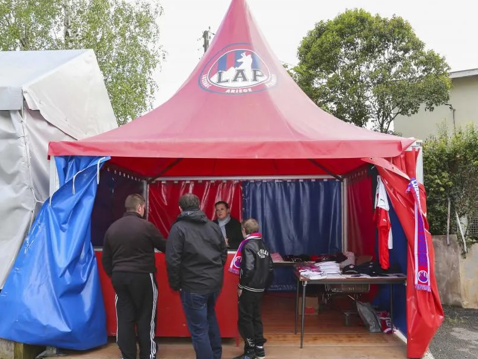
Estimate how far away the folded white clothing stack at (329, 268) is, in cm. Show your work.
Endpoints: (315, 265), (339, 265)
Real size ≈ 26.6 cm
Size in the image = 339 − 315 = 24 px
Focal length ≈ 420 px
Depth = focal length × real size ÷ size in the image = 420 × 26.6 ÷ 24 = 465.5 cm
